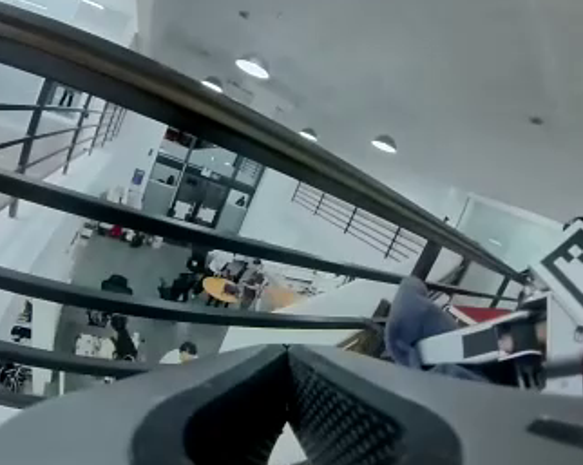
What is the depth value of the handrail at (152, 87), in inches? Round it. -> 15 in or so.
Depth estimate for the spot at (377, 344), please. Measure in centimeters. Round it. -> Its depth is about 116 cm.
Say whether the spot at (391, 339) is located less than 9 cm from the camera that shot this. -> No
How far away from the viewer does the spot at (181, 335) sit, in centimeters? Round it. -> I'd say 540 cm.
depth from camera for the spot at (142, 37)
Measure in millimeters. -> Somewhere near 3790 mm.
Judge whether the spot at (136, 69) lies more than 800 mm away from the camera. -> No
